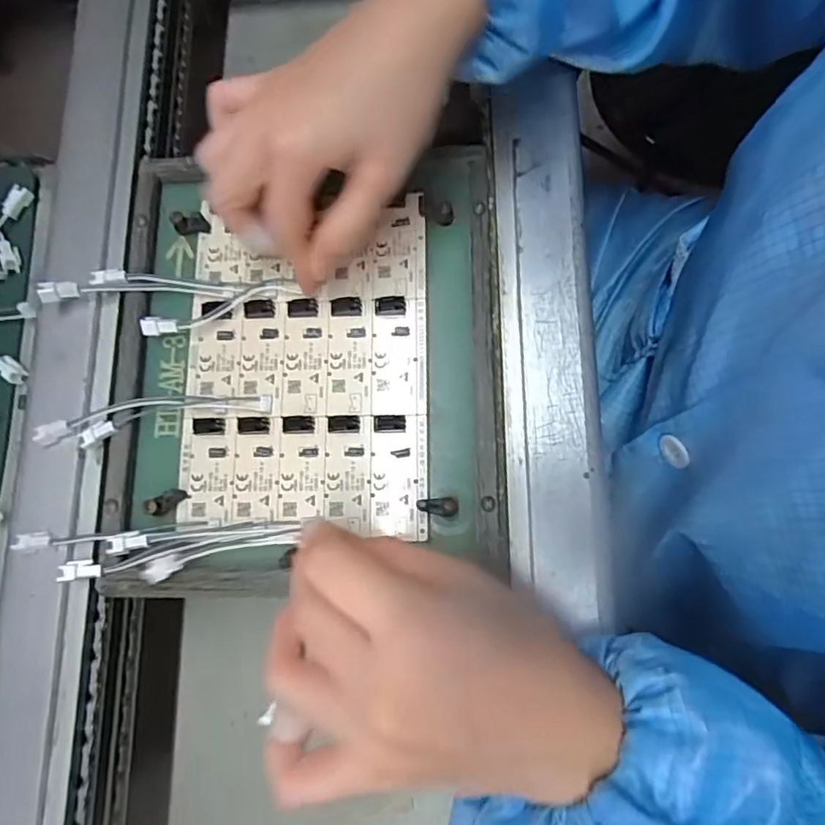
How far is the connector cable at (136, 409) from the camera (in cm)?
30.6
